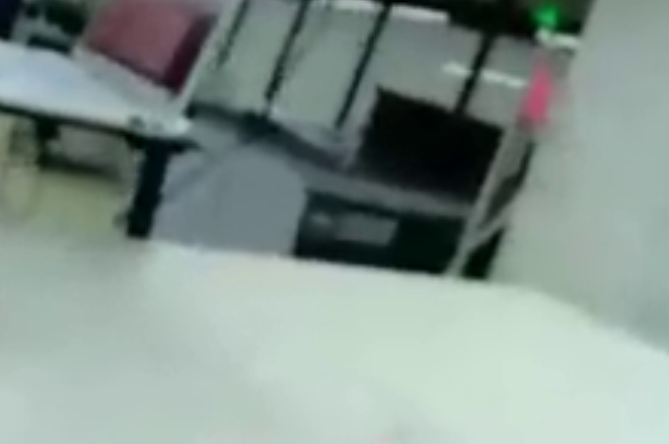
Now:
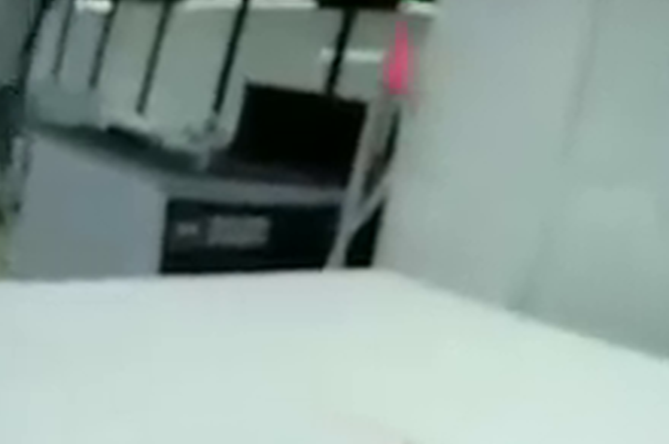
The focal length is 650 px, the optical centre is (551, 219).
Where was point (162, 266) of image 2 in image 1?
[297, 250]
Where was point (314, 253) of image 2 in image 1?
[433, 261]
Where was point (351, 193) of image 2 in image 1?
[477, 210]
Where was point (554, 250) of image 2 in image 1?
[661, 291]
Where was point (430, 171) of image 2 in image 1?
[557, 201]
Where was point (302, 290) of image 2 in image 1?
[481, 294]
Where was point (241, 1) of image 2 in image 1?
[382, 8]
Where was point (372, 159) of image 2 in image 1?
[502, 181]
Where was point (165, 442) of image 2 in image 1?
[433, 394]
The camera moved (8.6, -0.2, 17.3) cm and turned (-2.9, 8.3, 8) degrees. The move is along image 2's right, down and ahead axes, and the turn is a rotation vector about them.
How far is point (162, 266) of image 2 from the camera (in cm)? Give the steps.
In image 1: (297, 250)
Lens distortion: too large to triangulate
Depth ≈ 187.1 cm
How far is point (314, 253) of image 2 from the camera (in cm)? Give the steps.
In image 1: (433, 261)
Lens distortion: too large to triangulate
Depth ≈ 258.9 cm
